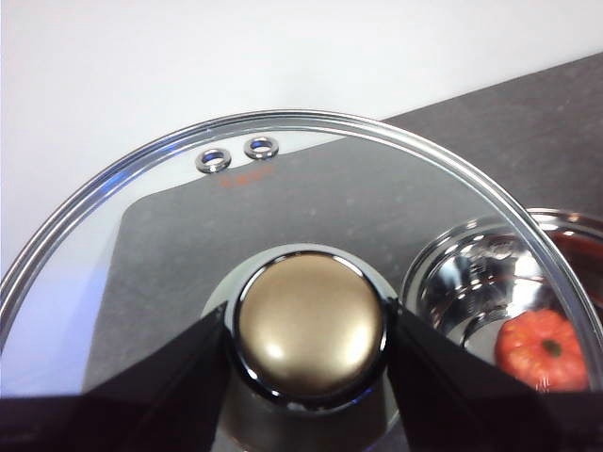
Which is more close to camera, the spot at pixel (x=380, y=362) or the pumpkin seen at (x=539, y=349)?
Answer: The spot at pixel (x=380, y=362)
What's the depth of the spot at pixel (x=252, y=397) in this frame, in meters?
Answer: 0.111 meters
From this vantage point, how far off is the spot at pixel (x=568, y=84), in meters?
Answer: 0.808 meters
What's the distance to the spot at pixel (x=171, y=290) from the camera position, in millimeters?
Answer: 672 millimeters
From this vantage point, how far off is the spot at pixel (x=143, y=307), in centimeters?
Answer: 66.3 centimeters
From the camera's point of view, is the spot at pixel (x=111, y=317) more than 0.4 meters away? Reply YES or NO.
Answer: YES
